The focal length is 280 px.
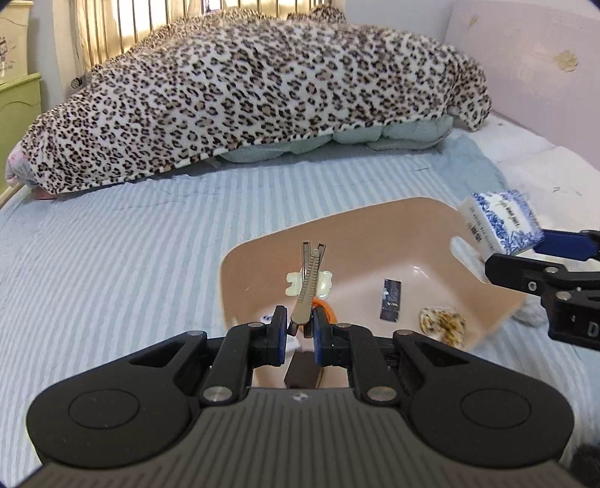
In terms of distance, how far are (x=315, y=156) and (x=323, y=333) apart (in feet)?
2.13

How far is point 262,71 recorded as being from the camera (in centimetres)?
53.4

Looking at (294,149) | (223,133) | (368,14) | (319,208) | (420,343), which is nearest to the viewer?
(420,343)

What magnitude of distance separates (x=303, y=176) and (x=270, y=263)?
358 millimetres

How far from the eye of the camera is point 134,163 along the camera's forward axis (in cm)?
59.3

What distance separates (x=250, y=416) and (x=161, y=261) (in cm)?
42.0

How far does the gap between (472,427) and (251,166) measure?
0.69m

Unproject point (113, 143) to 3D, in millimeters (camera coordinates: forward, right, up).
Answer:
(557, -470, 254)

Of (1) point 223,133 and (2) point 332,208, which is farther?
(1) point 223,133

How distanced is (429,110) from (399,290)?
52.2cm

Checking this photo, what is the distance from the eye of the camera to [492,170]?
577 millimetres

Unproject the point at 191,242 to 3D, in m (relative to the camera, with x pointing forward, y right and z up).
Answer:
(0.449, -0.184, 0.004)

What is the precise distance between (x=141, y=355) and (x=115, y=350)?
0.30m

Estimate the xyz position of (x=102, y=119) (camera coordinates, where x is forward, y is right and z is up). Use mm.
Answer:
(536, -512, 322)

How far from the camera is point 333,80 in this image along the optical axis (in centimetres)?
56.0

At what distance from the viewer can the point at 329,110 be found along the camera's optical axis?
601 millimetres

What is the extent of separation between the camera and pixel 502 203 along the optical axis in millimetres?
143

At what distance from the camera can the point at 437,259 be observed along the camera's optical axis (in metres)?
0.36

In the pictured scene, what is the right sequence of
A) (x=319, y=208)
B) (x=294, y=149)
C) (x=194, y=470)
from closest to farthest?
(x=194, y=470), (x=319, y=208), (x=294, y=149)

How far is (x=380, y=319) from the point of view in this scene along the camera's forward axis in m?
0.33

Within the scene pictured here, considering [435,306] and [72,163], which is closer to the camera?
[435,306]

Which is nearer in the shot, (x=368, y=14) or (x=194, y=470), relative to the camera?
(x=194, y=470)

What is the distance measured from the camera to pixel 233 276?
279mm
